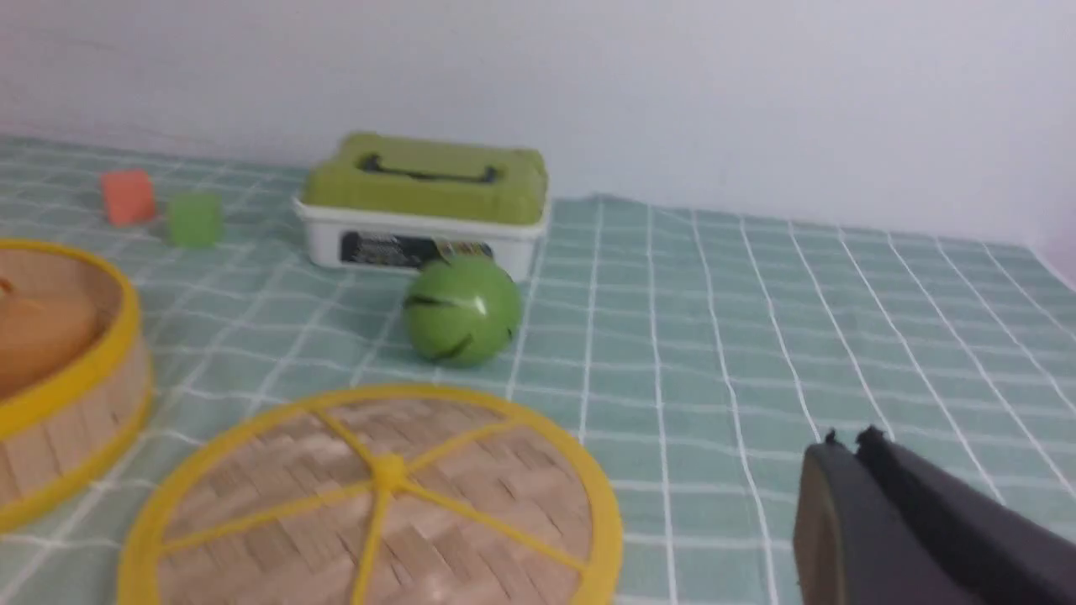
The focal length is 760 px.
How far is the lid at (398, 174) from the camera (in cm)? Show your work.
Physical size ~ 18.1 cm
Edges: (315, 167), (545, 189)
Size in the image = sqrt((545 - 315)**2 + (189 - 167)**2) = 231 px
Distance = focal length * physical size / size in the image = 760 * 18.1 / 231 = 59.5 cm
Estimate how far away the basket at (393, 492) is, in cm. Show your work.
Physical size ~ 21.8 cm
Edges: (154, 494), (613, 494)
Size in the image = 613 - 154 = 459 px
Distance = focal length * physical size / size in the image = 760 * 21.8 / 459 = 36.1 cm
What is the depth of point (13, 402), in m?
0.339
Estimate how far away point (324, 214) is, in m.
0.583
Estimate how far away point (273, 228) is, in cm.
67.5
